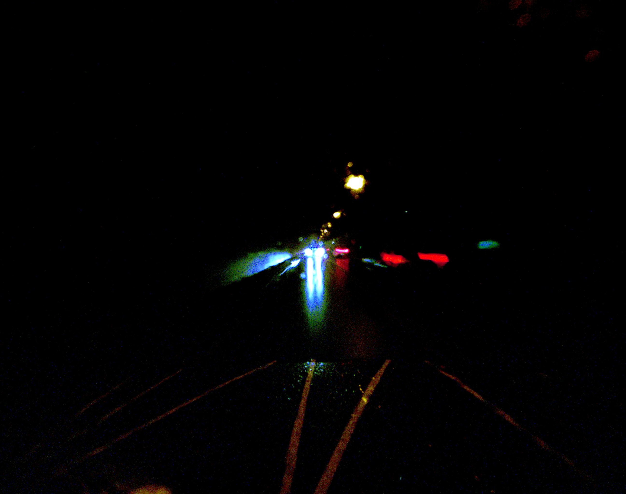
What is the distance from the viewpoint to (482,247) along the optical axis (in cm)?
915

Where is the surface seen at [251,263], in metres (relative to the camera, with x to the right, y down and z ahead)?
(-3.29, 0.71, 11.53)

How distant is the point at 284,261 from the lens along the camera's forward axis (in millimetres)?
22853

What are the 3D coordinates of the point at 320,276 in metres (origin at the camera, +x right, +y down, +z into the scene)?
(0.35, 1.48, 12.08)

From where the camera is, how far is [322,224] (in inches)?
1366

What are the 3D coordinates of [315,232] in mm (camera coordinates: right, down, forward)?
(388, -4066, 52020)

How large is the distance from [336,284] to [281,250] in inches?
516

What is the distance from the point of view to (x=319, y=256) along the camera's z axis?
124ft

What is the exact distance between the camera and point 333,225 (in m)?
36.3

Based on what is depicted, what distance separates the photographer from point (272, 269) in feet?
51.7

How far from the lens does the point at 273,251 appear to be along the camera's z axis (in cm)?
1766

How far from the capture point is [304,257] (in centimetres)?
3324

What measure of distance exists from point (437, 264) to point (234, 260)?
7.49 metres

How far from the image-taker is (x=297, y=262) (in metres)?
24.8

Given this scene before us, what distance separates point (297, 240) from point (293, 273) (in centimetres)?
2768
